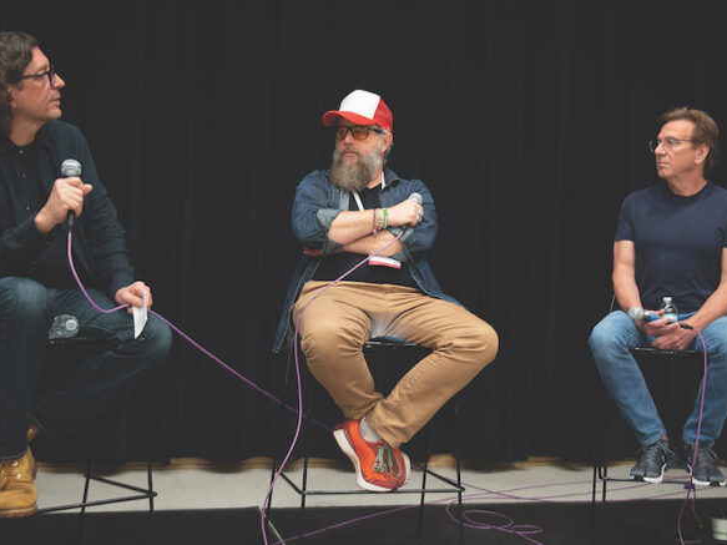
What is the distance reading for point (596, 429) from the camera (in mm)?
2636

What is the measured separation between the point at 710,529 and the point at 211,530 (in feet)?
5.56

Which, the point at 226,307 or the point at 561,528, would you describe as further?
the point at 226,307

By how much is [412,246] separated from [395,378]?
3.11ft

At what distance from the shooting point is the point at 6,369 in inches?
79.4

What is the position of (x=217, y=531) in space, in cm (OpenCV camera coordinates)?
(-47, 84, 248)

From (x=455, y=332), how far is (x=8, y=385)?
1307 mm

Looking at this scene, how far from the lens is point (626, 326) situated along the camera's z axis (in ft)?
8.84

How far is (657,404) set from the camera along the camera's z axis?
145 inches

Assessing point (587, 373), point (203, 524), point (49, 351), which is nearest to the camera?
point (203, 524)

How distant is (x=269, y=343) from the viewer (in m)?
3.39

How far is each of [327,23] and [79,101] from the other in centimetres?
111

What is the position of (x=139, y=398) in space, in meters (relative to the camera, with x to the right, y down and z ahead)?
(-0.94, 0.53, 3.23)

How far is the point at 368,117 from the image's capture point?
284 centimetres

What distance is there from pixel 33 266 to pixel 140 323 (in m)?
0.39

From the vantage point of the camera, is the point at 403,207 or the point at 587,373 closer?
the point at 403,207

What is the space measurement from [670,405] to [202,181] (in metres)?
2.43

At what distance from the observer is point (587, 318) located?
3.66 metres

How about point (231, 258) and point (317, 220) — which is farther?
point (231, 258)

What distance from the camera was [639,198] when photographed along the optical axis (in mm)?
2993

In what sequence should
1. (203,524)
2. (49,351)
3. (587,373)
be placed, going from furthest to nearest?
(587,373) → (49,351) → (203,524)

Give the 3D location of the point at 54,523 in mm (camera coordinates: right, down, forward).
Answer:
(-1018, 825, 2524)

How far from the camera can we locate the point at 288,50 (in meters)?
3.38
